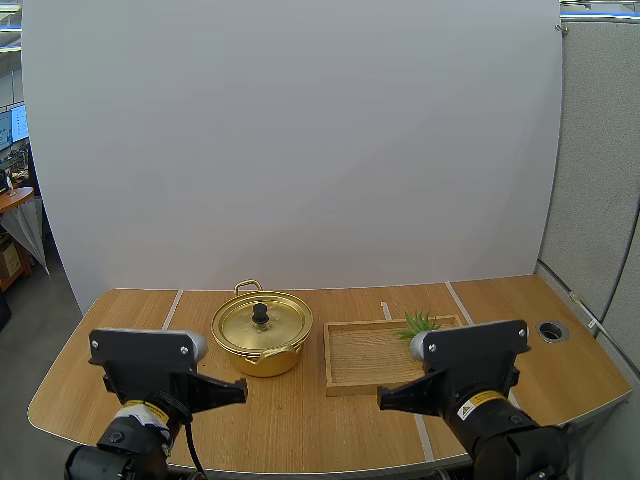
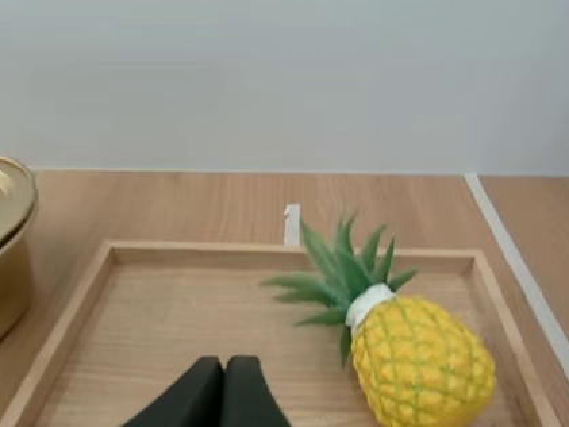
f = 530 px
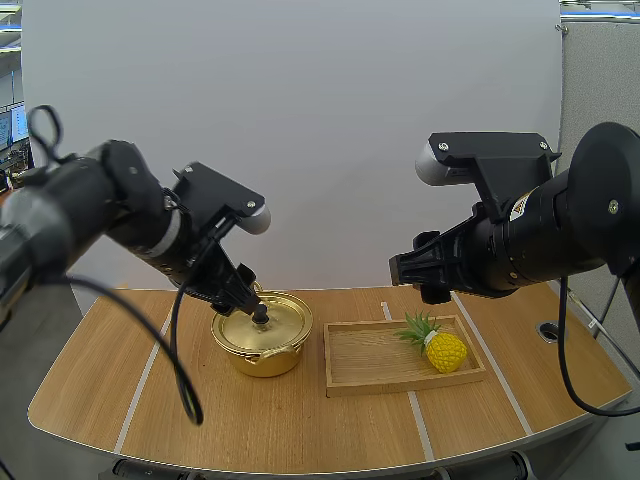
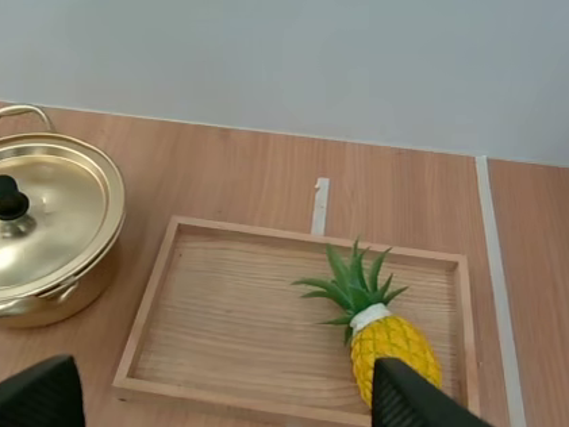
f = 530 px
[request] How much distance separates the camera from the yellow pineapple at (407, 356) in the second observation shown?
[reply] The depth is 223 mm.
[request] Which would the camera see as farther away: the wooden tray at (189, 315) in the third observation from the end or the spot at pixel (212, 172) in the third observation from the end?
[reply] That would be the spot at pixel (212, 172) in the third observation from the end.
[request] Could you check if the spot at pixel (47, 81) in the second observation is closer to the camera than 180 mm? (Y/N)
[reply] N
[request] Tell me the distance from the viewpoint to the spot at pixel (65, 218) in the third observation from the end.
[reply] About 430 mm from the camera.
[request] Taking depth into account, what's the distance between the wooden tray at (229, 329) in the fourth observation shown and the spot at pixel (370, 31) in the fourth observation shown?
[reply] Roughly 283 mm.
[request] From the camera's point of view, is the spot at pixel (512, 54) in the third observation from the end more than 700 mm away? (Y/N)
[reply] N
